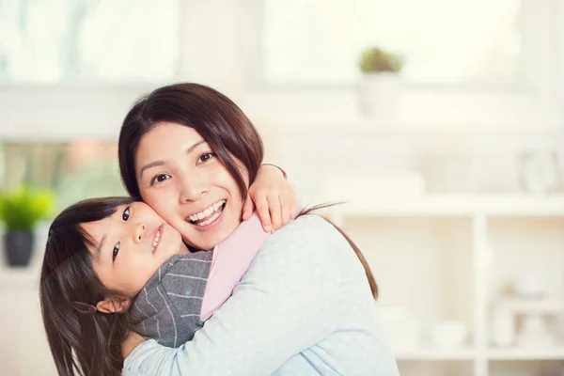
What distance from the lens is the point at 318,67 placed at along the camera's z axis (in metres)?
3.14

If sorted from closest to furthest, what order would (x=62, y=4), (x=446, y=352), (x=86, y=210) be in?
(x=86, y=210)
(x=446, y=352)
(x=62, y=4)

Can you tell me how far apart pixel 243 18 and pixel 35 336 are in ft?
4.88

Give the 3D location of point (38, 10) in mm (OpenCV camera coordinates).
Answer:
(-1018, -739, 3133)

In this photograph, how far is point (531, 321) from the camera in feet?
8.98

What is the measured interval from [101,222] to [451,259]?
6.47ft

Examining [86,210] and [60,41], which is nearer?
[86,210]

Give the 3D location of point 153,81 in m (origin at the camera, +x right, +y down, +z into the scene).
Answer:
(-0.53, -0.44, 3.10)

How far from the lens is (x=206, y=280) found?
1.18m

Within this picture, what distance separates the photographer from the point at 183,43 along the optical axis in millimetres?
3045

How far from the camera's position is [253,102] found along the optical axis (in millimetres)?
3066

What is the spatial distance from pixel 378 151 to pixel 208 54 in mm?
792

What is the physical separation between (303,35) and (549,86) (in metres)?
1.05

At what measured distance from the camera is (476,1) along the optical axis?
10.3 ft

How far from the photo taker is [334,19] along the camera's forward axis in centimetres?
312

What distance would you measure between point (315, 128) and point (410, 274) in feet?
2.31

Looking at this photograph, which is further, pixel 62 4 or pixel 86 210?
pixel 62 4

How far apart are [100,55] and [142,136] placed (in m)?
1.93

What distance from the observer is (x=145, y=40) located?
312cm

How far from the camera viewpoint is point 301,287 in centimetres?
111

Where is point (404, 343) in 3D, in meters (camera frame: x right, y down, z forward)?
(0.43, 0.54, 2.62)

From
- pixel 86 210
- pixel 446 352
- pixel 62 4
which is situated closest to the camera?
pixel 86 210
